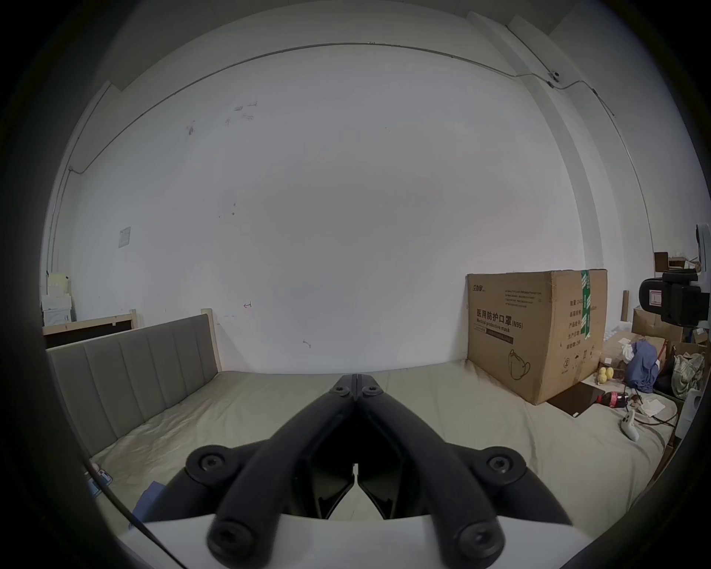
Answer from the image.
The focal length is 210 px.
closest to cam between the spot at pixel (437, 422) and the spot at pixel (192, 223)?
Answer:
the spot at pixel (437, 422)
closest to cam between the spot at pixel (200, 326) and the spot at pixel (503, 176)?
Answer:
the spot at pixel (200, 326)
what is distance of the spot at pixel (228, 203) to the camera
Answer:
1080 mm
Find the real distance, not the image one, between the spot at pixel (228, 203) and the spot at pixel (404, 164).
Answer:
1099 mm
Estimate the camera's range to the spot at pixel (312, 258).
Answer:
1098 mm
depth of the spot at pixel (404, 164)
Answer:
1092 mm
